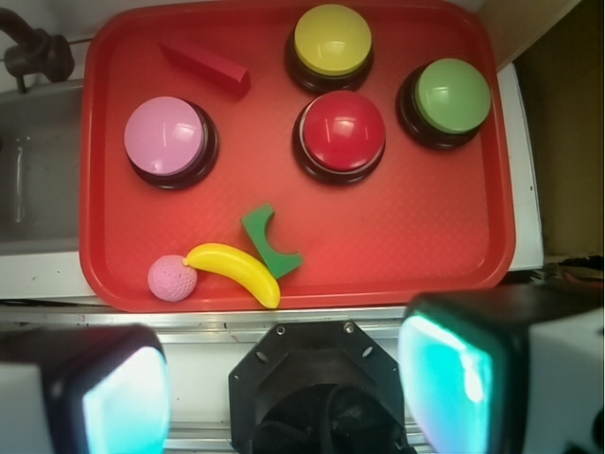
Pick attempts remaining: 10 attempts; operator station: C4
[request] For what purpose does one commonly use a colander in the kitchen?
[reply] A colander is commonly used to drain water from foods such as pasta or washed vegetables.
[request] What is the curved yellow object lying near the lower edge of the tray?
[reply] It appears to be a toy banana.
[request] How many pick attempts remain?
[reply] There are 10 pick attempts remaining.
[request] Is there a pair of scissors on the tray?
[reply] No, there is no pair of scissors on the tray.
[request] depth from camera for pixel column 46, row 301
Measure in cm.
[reply] 31.4 centimeters
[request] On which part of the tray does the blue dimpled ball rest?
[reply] The dimpled ball is pink rather than blue, and it rests near the lower left corner of the tray.
[request] From where this photo was taken, how far away is the red button at column 340, row 131 (cm)?
[reply] 27.4 centimeters
